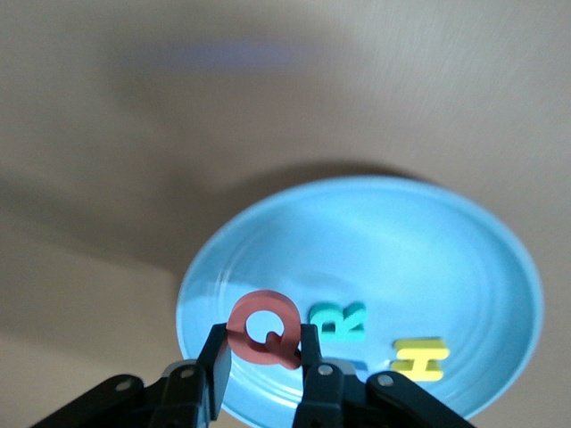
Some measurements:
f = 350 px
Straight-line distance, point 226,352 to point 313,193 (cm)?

Roughly 7.9 cm.

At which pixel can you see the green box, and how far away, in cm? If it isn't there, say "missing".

missing

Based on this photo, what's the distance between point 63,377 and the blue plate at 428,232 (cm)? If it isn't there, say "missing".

Roughly 27.5 cm.

